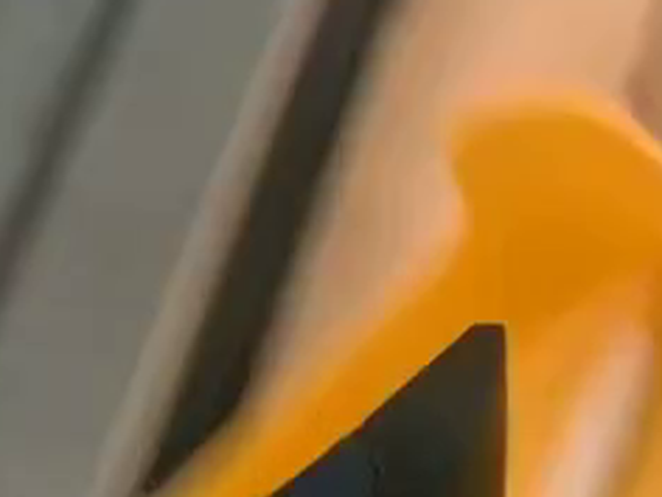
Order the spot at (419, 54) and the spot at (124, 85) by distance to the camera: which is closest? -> the spot at (419, 54)
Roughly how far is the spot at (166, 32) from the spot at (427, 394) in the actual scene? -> 1.87 m
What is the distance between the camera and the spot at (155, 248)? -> 1.68 m
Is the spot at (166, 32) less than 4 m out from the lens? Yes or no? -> yes
